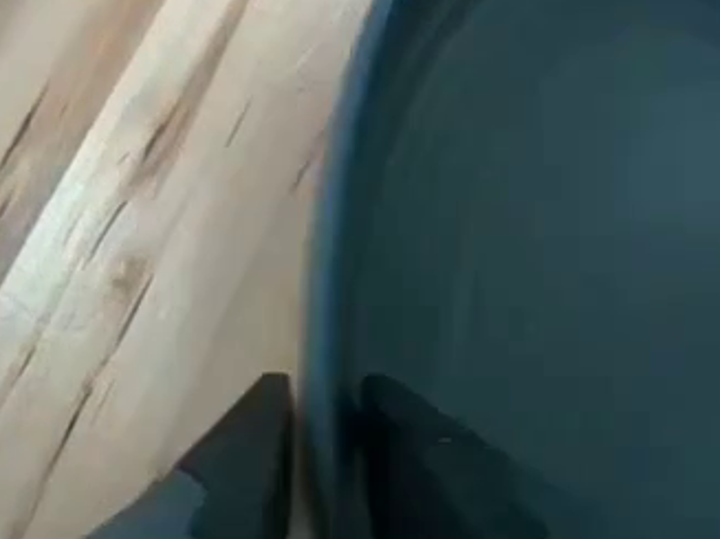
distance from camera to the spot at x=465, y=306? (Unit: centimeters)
12.2
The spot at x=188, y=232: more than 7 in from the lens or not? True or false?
False.
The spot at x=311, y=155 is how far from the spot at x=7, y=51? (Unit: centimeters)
5.2
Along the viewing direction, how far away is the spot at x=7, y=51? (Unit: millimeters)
100
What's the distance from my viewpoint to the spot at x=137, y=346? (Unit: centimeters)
10.3
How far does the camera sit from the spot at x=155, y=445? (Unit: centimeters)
10.2
